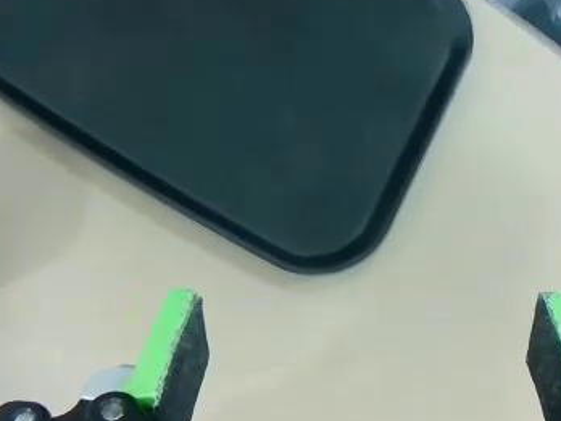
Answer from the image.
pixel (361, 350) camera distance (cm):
41
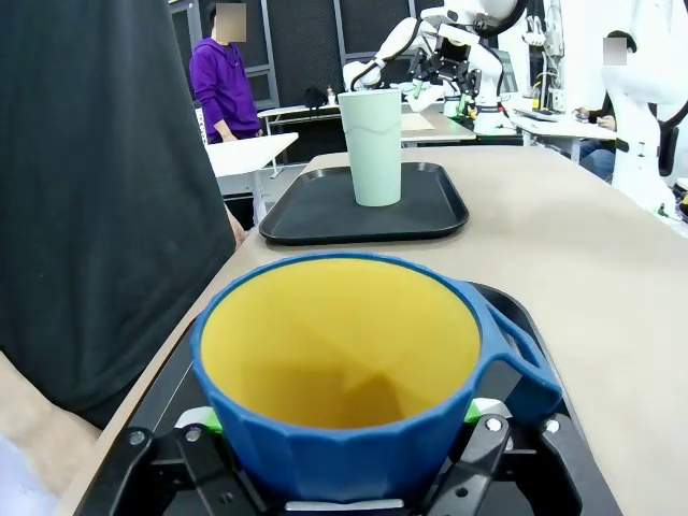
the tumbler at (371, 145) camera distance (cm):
50
